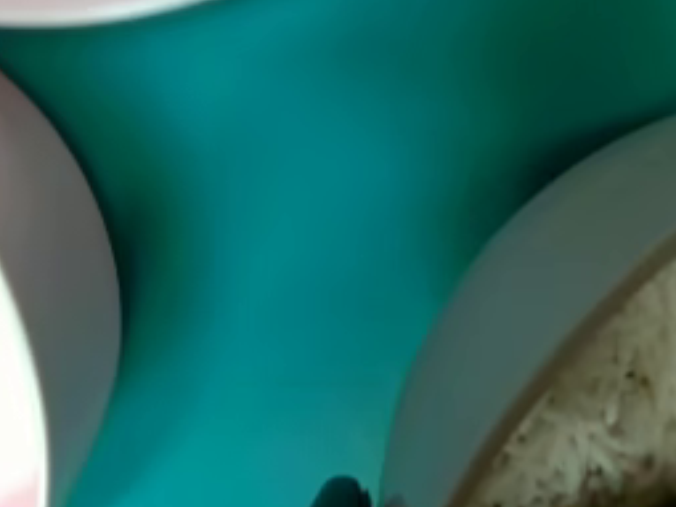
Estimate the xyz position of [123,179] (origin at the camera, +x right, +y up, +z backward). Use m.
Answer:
(-0.037, 0.013, -0.151)

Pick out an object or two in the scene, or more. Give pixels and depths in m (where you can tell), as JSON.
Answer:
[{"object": "teal tray", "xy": [335, 115], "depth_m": 0.140}, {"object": "greyish bowl", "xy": [558, 338]}]

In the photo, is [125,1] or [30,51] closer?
[125,1]

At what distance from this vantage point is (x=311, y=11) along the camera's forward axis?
13.6 cm

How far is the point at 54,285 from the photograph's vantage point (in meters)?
0.122

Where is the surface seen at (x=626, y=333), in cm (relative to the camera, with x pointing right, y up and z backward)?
(3.9, -1.1, -11.6)

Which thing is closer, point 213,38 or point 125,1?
point 125,1

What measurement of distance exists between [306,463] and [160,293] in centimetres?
4.1

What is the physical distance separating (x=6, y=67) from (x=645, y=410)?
0.118 m

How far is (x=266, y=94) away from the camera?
0.141m

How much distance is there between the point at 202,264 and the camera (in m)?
0.153

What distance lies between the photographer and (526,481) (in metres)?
0.120

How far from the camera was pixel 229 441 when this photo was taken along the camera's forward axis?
164 mm

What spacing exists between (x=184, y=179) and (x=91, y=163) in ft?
0.056

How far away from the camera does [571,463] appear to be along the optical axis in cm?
12.1

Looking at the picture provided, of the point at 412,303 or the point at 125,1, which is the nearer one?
the point at 125,1

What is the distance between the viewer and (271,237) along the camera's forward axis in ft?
0.488
